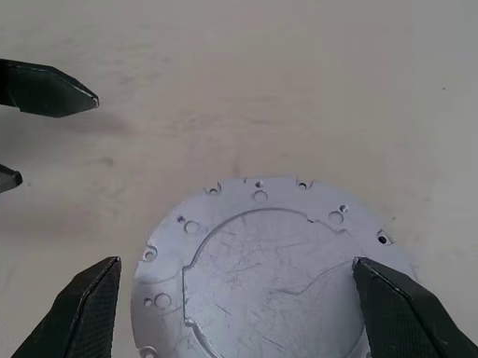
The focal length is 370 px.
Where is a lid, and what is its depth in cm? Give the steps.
Position in the image: (263, 313)
Endpoints: (131, 308), (359, 308)
Apparent size = 359 - 131 = 228 px
Actual size ≈ 6.2 cm
Depth = focal length · actual size / apparent size = 370 · 6.2 / 228 = 10.1 cm
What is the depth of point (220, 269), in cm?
10.3
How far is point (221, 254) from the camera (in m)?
0.10
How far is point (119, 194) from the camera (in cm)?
19.3
